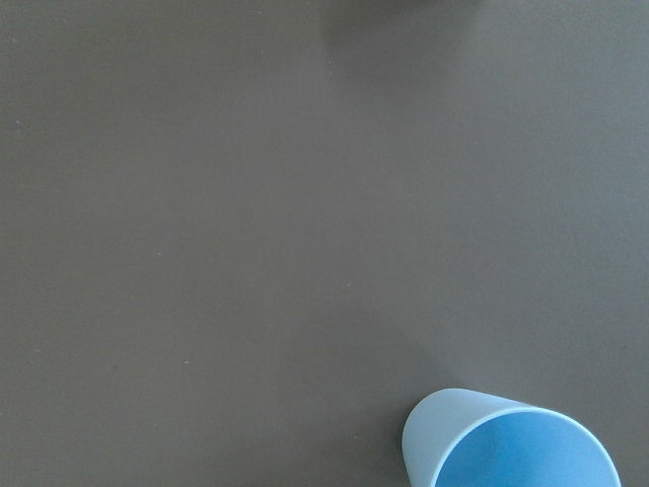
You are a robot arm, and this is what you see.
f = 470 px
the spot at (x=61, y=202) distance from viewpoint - 0.257 m
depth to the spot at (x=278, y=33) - 0.275 m
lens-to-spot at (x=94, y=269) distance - 0.255 m
